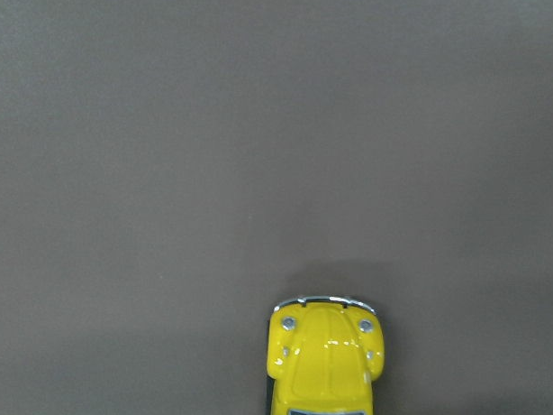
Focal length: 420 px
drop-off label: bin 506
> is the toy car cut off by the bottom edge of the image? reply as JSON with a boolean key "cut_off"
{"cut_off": true}
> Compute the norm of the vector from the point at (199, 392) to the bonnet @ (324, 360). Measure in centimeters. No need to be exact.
7cm
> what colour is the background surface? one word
Grey
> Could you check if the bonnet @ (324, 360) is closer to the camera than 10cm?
Nope
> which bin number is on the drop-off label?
The drop-off label says bin 506.
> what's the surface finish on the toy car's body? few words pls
smooth and glossy
